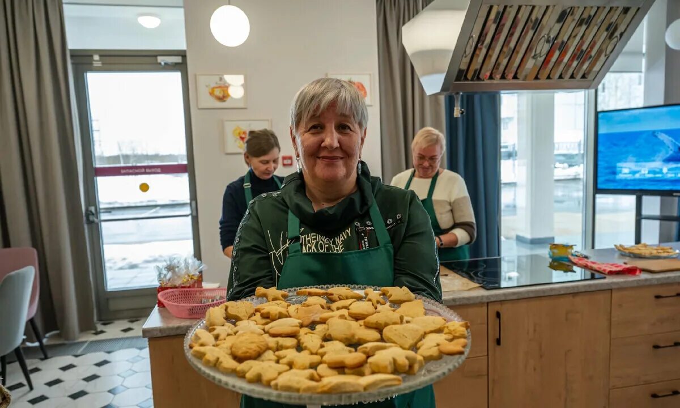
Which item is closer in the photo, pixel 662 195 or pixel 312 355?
pixel 312 355

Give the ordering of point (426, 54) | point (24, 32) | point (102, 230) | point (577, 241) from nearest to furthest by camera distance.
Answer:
1. point (426, 54)
2. point (24, 32)
3. point (102, 230)
4. point (577, 241)

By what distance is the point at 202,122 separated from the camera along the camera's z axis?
11.5 feet

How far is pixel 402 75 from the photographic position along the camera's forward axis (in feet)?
13.0

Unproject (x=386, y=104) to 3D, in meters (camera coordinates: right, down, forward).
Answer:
(0.40, -0.87, 3.93)

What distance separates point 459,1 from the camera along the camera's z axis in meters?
1.64

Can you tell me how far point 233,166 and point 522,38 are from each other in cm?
242

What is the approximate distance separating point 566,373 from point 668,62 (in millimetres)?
3511

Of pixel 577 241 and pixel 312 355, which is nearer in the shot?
pixel 312 355

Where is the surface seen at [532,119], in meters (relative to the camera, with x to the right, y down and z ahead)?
(2.37, -1.04, 5.52)

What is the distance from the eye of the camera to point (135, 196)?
4180 mm

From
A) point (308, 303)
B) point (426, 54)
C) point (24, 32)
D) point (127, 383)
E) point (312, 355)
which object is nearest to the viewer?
point (312, 355)

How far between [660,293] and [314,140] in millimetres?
1860

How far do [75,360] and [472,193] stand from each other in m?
3.55

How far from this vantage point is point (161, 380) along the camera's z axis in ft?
5.50

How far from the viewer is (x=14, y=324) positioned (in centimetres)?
267

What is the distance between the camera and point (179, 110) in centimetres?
420

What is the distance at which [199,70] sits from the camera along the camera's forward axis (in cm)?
347

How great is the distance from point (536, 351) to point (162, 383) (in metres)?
1.55

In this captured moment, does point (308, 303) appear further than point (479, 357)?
No

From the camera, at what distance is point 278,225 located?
3.98ft

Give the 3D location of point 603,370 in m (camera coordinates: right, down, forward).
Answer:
(1.19, 0.75, 2.03)

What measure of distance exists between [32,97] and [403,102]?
3.02m
